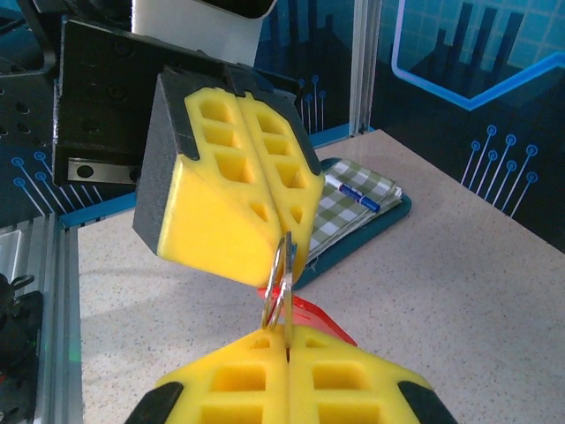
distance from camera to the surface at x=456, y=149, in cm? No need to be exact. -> The camera is 65 cm from the surface at x=456, y=149.
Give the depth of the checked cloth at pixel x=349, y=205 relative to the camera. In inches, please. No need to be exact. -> 25 in from the camera.
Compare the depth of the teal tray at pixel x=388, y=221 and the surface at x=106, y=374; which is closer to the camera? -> The surface at x=106, y=374 is closest.
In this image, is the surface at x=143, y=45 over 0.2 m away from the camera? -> No.
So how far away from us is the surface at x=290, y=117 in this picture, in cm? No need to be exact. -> It's about 13 cm away.
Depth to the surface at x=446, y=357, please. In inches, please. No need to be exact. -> I'd estimate 17 in.
